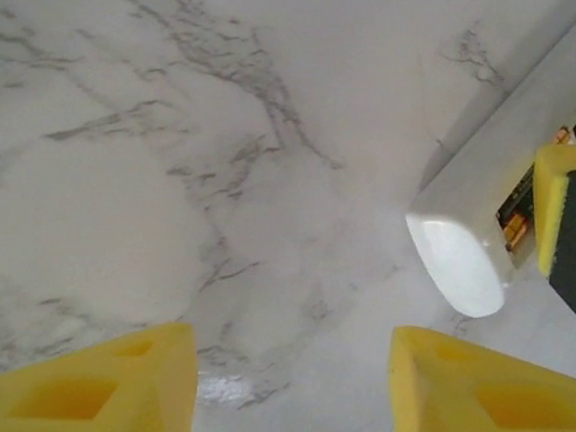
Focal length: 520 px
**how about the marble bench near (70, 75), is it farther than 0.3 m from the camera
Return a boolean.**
false

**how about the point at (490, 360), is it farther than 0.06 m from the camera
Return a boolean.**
true

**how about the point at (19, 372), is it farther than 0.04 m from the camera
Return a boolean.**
true

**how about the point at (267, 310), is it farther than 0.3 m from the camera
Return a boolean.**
false

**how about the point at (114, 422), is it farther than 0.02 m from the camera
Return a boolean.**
true

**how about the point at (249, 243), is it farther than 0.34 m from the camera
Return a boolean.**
false

